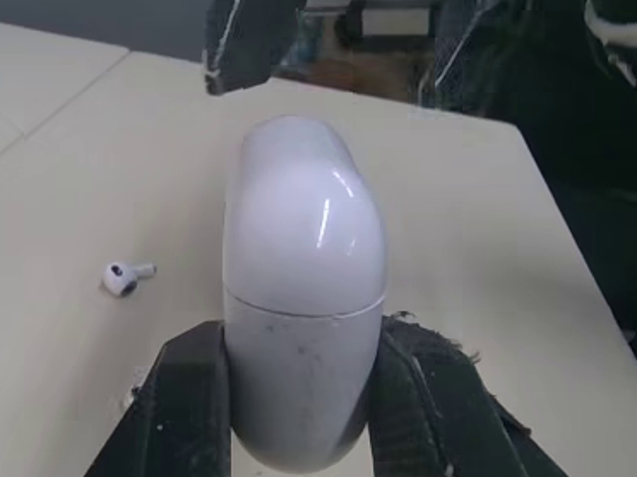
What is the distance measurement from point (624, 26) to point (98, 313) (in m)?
0.261

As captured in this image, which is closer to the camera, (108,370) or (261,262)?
(261,262)

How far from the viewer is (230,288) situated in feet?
0.267

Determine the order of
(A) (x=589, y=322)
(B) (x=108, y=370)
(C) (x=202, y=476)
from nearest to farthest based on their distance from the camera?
(C) (x=202, y=476) < (B) (x=108, y=370) < (A) (x=589, y=322)

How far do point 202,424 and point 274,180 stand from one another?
0.101 feet

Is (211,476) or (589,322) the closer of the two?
(211,476)

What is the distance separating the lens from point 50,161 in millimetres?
393

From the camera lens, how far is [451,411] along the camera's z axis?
0.069 m

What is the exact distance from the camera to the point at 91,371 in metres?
0.254

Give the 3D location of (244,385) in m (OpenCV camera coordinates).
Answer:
(-0.009, 0.018, 0.081)

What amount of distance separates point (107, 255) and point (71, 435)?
4.41 inches

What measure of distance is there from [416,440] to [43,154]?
0.384 m

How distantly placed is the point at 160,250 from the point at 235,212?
260mm

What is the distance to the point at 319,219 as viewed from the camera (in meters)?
0.079

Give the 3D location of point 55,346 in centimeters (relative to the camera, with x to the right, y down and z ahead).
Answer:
(-10.7, 4.4, 26.0)

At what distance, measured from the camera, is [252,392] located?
0.081 m

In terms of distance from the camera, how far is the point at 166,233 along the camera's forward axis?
348mm

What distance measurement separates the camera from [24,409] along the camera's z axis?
230 millimetres

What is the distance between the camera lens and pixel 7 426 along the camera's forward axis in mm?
221

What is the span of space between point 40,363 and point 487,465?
22.6 cm

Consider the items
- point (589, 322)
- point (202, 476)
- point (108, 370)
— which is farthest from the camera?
point (589, 322)

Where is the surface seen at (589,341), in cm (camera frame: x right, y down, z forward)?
(13.8, 5.3, 35.3)
